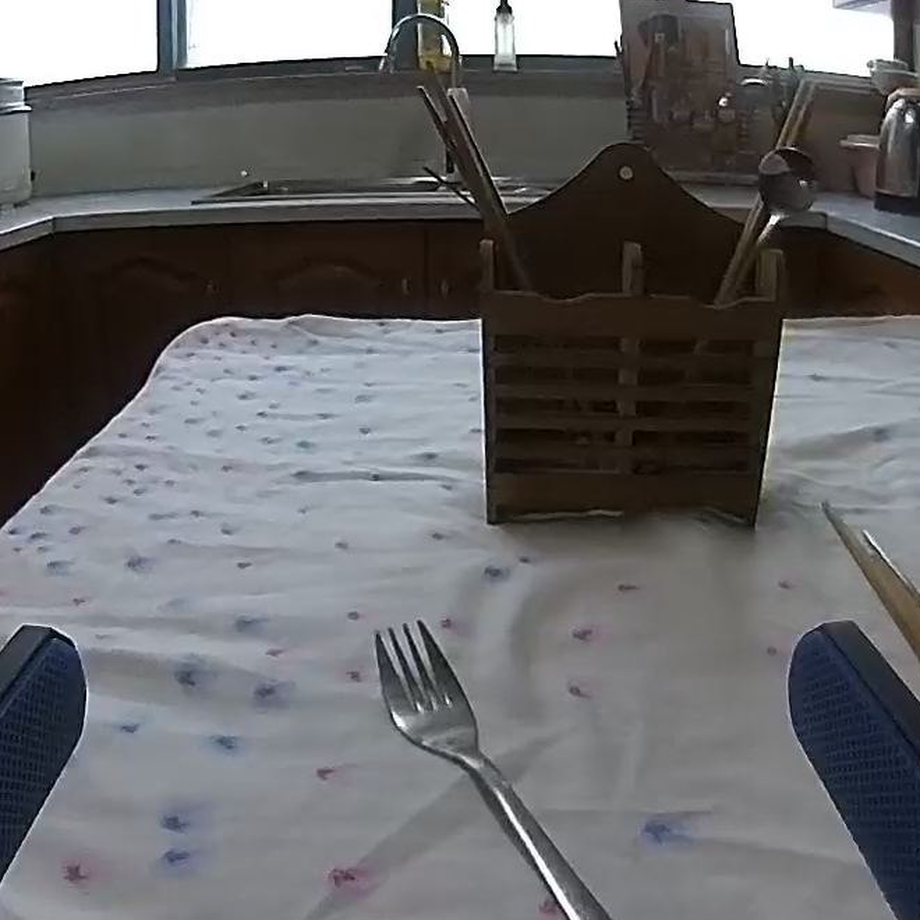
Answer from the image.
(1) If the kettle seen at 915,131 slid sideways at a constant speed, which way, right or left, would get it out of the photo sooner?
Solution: right
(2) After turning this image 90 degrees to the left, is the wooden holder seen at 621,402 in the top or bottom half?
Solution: top
